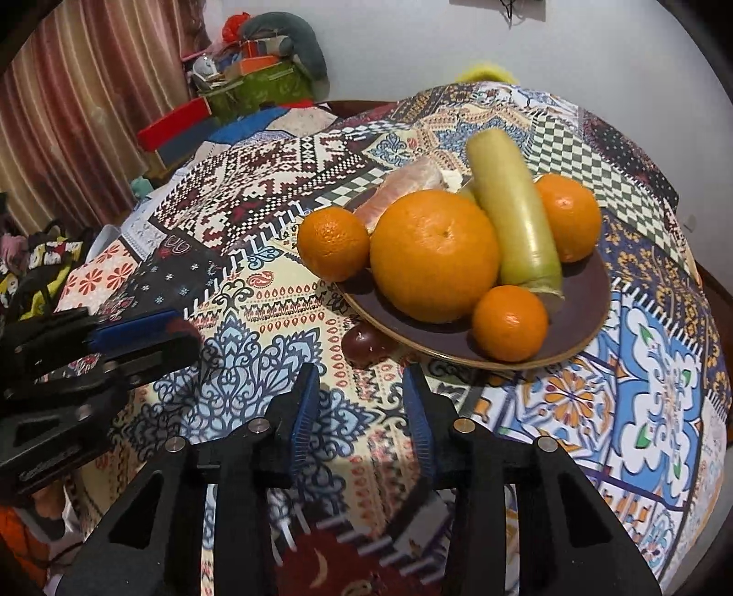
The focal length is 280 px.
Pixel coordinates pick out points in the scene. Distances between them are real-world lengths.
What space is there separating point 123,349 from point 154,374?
1.9 centimetres

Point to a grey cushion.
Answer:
(309, 47)

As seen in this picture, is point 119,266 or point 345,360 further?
point 119,266

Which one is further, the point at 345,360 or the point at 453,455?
the point at 345,360

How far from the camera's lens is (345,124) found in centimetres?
43.5

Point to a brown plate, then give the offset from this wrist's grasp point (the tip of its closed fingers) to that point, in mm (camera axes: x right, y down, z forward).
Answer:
[582,312], offset (125, -32, -7)

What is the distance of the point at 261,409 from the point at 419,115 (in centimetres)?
47.8

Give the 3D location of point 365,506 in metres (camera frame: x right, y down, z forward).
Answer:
(0.003, 0.084, 0.096)

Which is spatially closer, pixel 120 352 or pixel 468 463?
pixel 468 463

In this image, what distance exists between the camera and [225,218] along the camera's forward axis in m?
0.210

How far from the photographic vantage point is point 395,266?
119mm

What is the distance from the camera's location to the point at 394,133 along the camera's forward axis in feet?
0.973

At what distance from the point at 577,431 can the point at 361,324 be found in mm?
125

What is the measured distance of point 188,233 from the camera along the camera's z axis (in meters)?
0.214

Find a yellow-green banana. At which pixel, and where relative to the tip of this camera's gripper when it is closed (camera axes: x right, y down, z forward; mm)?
[512, 201], offset (78, -89, -6)

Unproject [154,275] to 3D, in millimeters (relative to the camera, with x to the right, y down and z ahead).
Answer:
(-161, -23, 182)

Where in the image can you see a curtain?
(68, 92)

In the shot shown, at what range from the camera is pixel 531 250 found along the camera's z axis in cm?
11.4

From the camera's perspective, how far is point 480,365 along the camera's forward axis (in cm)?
10.6

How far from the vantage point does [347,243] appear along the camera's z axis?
0.125 metres

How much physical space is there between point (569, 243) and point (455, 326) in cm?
9.2
